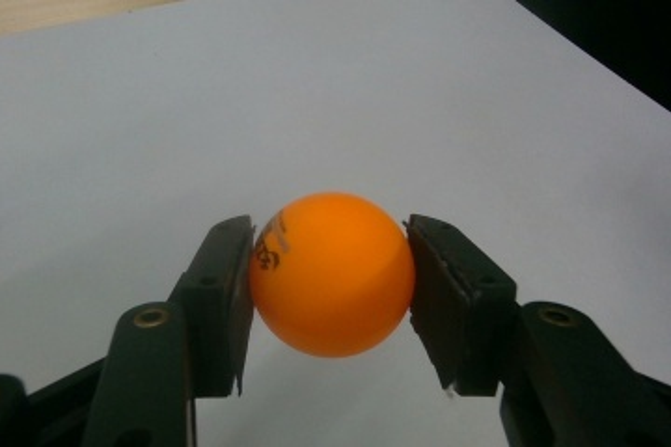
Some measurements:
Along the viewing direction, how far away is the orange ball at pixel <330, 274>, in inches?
Somewhere near 2.8 inches.

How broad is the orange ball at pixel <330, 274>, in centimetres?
About 3.3 centimetres.

